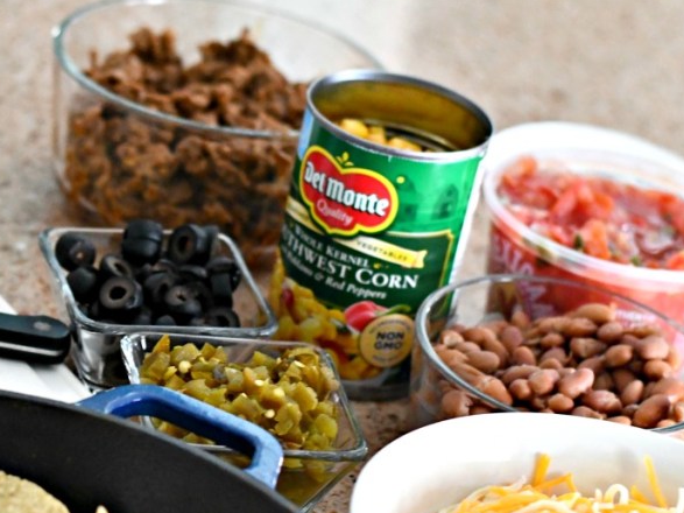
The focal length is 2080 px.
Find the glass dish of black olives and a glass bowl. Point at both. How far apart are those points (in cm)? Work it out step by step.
Glass dish of black olives: pixel (149, 288), depth ≈ 73.9 cm
Glass bowl: pixel (297, 463), depth ≈ 66.4 cm
Gap across the image ≈ 7.6 cm
Depth gap = 73.9 - 66.4 = 7.5 cm
Distance = √(gap across the image² + depth gap²) = √(7.6² + 7.5²) = 10.7 cm
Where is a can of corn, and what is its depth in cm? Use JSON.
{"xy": [374, 218], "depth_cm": 72.3}
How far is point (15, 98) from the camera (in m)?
0.973
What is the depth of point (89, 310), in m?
0.736
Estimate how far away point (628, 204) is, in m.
0.823
